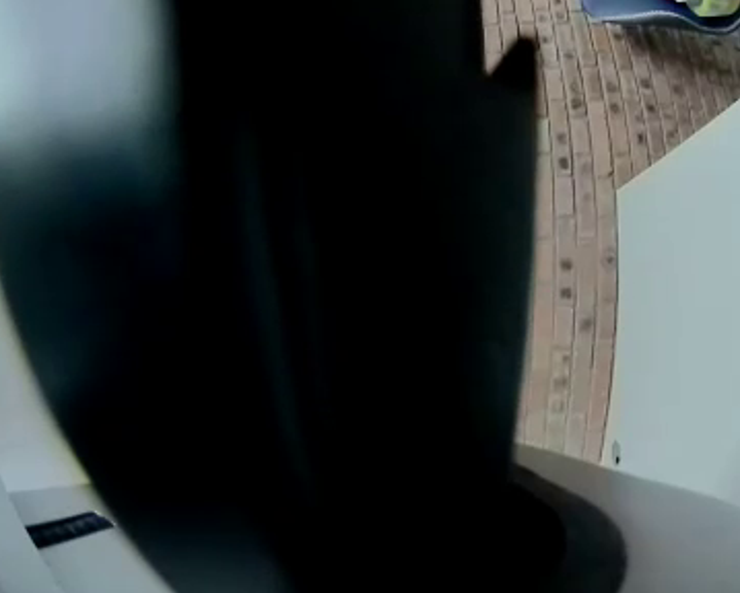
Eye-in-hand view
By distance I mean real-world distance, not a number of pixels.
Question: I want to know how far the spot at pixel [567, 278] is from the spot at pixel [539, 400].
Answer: 42.0 cm.

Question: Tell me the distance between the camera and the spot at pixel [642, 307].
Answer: 70.8 cm.

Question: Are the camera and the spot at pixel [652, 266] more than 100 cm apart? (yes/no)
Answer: No.

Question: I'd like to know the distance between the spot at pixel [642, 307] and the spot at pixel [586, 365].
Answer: 27.2 cm.

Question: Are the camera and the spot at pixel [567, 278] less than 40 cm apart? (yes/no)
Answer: No.

